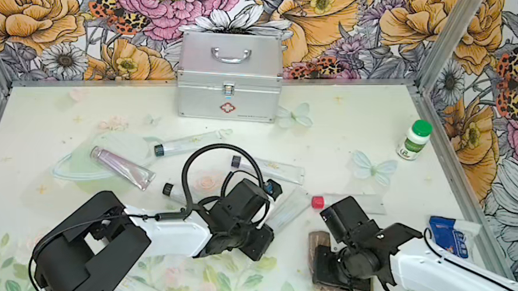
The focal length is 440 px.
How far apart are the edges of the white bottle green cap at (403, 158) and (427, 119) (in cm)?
10.8
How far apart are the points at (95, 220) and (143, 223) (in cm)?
6.1
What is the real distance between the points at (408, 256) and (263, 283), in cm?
36.0
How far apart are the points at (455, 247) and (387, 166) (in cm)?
23.3
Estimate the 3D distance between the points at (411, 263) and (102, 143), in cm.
75.4
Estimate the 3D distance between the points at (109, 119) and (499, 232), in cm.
95.3
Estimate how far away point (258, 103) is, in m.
1.116
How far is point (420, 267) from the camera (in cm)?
57.2
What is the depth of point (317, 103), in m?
1.201
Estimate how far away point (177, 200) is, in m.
0.991
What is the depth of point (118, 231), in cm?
55.4
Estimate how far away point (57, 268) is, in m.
0.510
